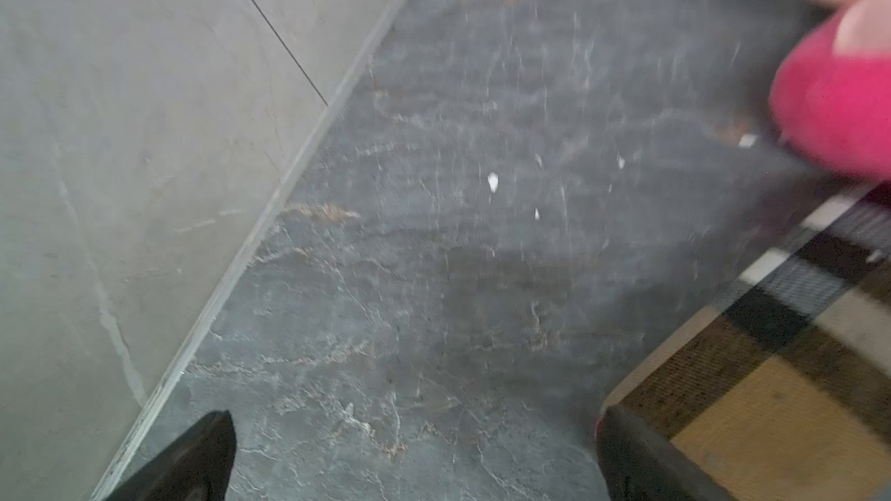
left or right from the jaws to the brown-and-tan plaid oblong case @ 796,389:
Right.
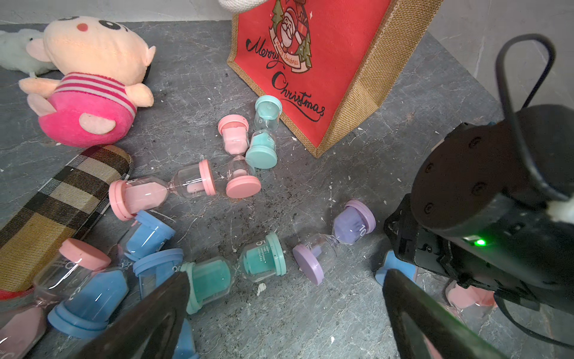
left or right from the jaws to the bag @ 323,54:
Right.
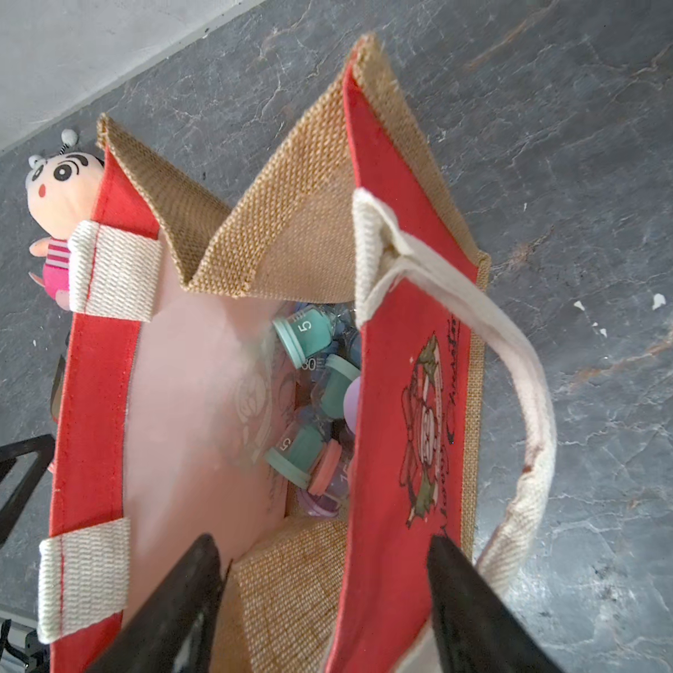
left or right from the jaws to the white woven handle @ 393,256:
Right.
